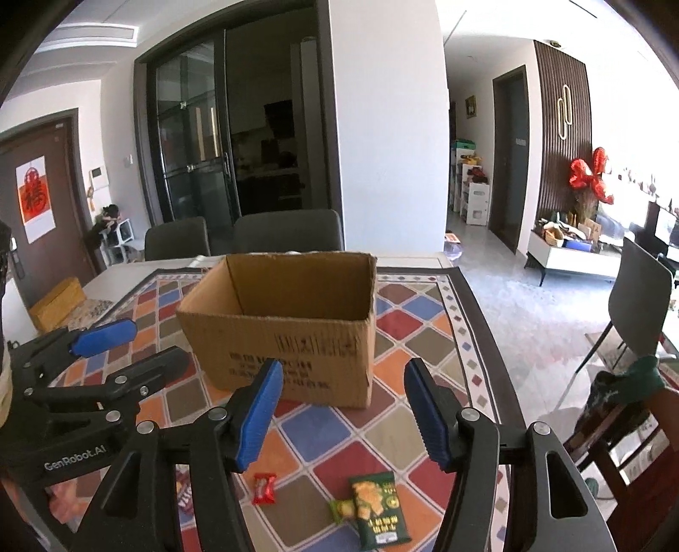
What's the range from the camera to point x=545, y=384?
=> The camera is separated from point x=545, y=384 by 1.06 m.
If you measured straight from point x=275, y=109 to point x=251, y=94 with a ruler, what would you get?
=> The distance separating point x=275, y=109 and point x=251, y=94 is roughly 0.47 m.
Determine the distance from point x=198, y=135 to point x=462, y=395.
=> The straight-line distance between point x=198, y=135 and point x=462, y=395 is 2.00 m.
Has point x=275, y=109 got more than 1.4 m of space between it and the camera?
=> Yes.
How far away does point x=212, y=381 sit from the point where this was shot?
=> The distance from the camera to point x=212, y=381 comes out to 0.33 m.
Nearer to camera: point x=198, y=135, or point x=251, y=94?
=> Between point x=198, y=135 and point x=251, y=94, the one closer to the camera is point x=198, y=135.
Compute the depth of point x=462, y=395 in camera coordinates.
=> The camera sees point x=462, y=395 at a depth of 0.31 m.
